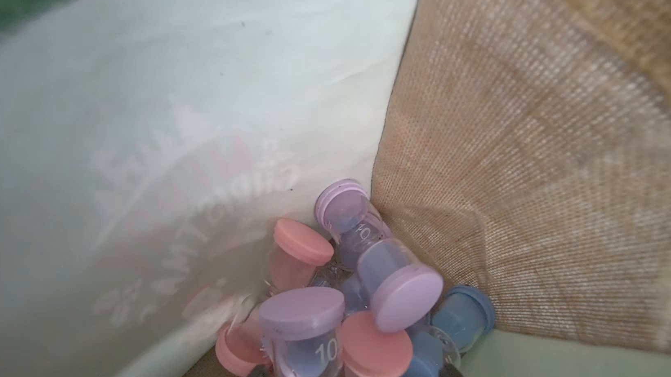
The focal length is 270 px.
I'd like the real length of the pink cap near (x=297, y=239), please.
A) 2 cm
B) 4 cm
B
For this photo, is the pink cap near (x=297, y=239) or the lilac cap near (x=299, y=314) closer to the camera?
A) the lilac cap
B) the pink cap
A
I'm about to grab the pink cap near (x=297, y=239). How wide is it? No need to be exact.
2 cm.
